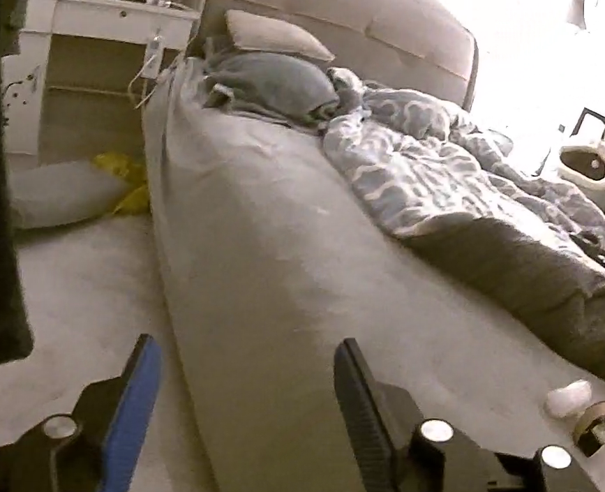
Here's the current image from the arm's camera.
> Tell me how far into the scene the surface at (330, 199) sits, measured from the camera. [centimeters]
The surface at (330, 199) sits about 69.4 cm away.
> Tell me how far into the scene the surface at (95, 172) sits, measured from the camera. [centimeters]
The surface at (95, 172) sits about 125.4 cm away.
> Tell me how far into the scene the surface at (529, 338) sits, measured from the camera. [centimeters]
The surface at (529, 338) sits about 49.7 cm away.
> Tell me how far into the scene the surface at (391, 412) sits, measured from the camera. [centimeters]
The surface at (391, 412) sits about 9.5 cm away.
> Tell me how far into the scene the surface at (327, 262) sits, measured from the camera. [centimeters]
The surface at (327, 262) sits about 52.7 cm away.
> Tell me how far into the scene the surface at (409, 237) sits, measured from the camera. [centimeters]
The surface at (409, 237) sits about 60.2 cm away.
